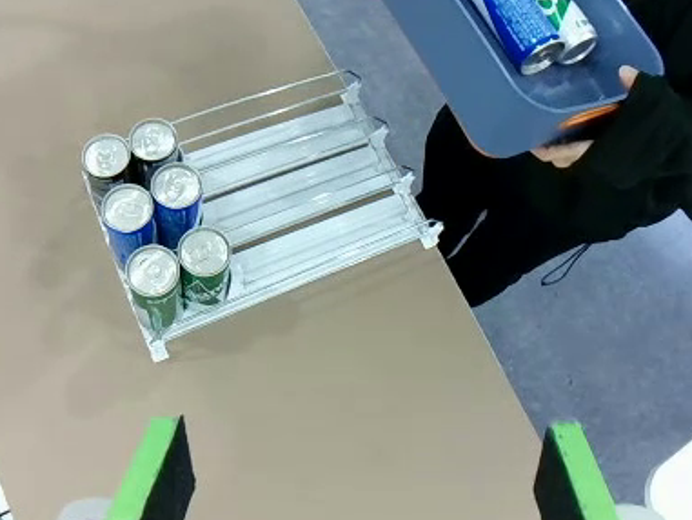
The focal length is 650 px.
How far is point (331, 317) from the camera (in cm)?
76.6
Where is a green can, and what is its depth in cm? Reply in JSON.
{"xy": [149, 270], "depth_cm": 59.8}
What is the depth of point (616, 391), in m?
1.825
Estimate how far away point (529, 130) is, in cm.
53.4
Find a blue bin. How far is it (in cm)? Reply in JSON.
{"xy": [509, 111], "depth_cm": 52.6}
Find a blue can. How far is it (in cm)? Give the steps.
Pixel: (126, 211)
Edges: (119, 185), (138, 246)
Size in pixels = sqrt((138 - 119)^2 + (246 - 185)^2) = 64 px
Physical size ≈ 6.4 cm
Distance from the camera = focal length * physical size / size in pixels = 650 * 6.4 / 64 = 65.0 cm
